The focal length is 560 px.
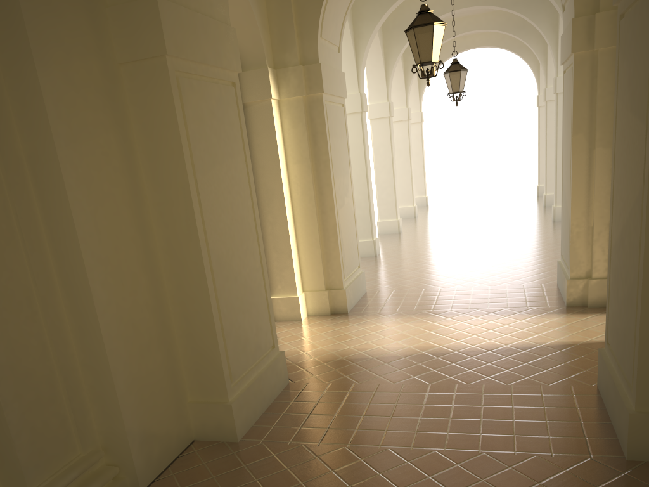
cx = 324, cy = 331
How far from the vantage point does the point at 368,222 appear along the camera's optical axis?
14350 millimetres

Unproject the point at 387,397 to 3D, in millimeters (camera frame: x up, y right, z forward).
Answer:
(-728, 705, 6203)

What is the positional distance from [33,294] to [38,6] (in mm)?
2043

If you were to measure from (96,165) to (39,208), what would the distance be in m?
0.56

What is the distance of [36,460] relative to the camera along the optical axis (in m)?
4.23

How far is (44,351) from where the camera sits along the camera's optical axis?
4.32m

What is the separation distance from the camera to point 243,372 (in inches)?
230

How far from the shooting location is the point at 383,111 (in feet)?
55.7

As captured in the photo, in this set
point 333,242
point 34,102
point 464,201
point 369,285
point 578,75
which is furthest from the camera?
point 464,201

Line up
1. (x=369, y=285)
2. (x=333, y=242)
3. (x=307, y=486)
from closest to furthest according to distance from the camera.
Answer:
(x=307, y=486), (x=333, y=242), (x=369, y=285)

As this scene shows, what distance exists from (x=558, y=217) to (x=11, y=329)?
1590 centimetres

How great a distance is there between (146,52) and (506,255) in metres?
9.90

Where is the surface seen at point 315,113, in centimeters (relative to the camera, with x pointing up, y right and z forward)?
(345, -15, 879)

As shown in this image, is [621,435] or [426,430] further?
[426,430]

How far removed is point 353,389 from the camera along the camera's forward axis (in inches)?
257

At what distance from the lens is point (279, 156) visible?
28.9 ft

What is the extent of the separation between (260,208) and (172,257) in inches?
165

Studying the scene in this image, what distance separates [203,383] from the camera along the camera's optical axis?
5.55 metres

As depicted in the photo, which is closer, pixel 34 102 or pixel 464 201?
pixel 34 102

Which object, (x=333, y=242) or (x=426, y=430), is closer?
(x=426, y=430)

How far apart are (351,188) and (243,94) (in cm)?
263

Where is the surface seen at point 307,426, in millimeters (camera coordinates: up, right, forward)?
(-977, -174, 5751)

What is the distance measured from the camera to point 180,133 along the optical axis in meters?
4.78
